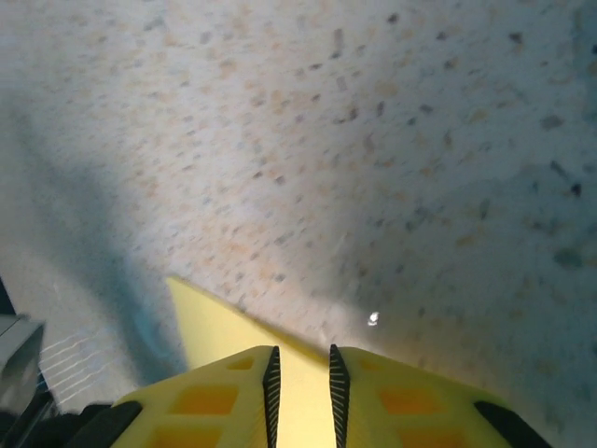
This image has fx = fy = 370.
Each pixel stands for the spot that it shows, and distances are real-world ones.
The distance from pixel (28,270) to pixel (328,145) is 43.3 cm.
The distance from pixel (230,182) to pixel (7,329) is 12.3 cm.
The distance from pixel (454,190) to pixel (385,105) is 2.2 cm.
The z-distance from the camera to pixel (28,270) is 39.1 cm.
